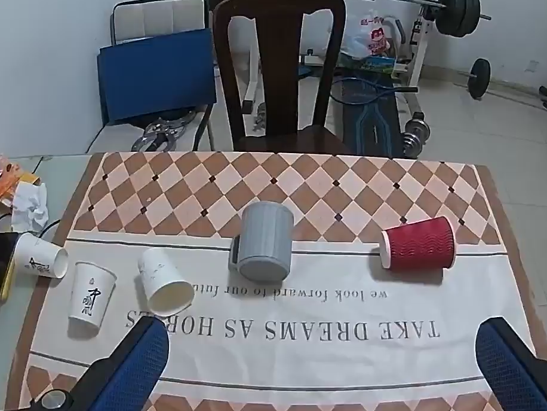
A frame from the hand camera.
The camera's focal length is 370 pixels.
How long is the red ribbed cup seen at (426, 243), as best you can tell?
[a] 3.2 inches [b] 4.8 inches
[b]
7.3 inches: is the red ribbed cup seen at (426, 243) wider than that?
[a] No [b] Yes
[a]
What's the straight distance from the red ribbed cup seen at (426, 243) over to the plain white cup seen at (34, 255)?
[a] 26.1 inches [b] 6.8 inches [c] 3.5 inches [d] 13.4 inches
[a]
